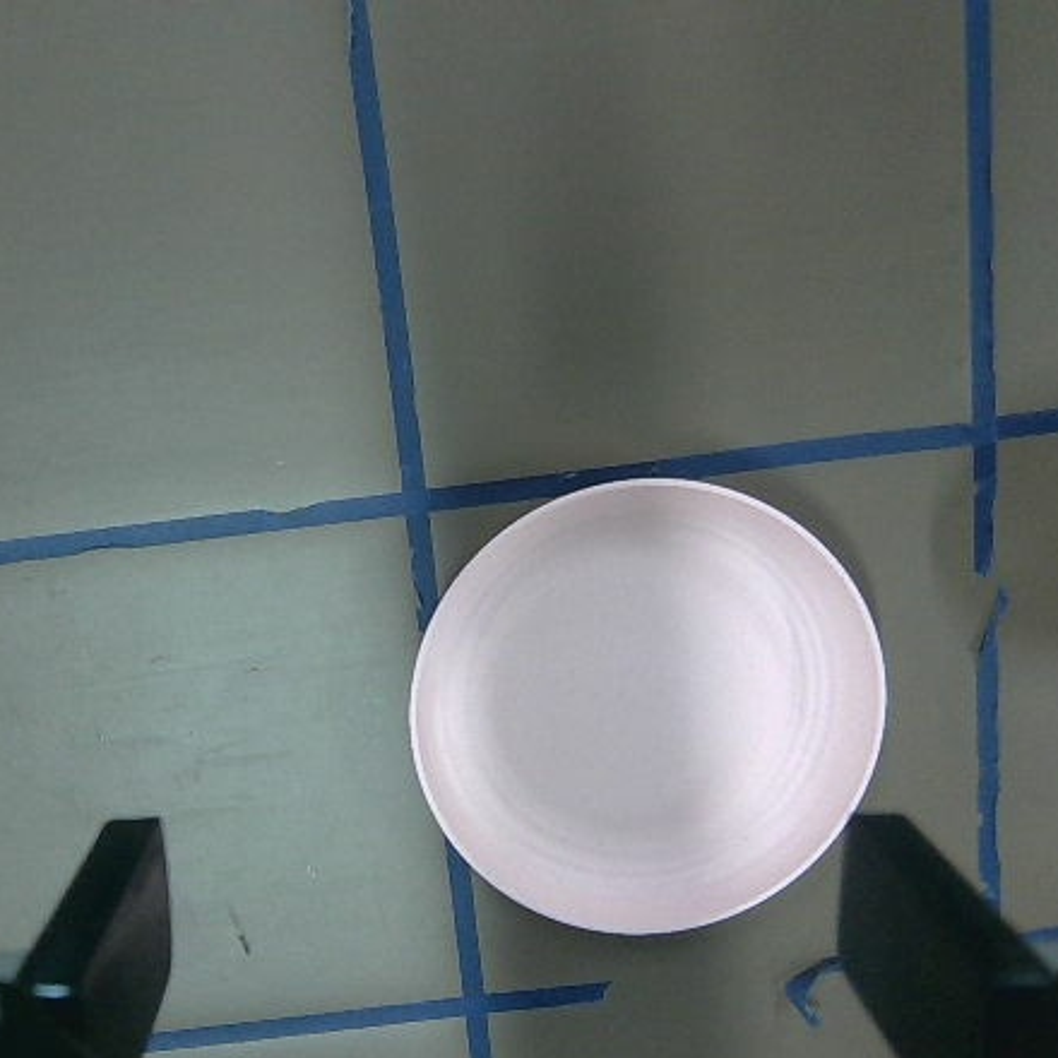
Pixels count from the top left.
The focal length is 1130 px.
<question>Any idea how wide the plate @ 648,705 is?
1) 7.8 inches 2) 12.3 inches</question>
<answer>1</answer>
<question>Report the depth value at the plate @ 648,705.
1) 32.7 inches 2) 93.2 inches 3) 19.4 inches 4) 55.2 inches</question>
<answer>3</answer>
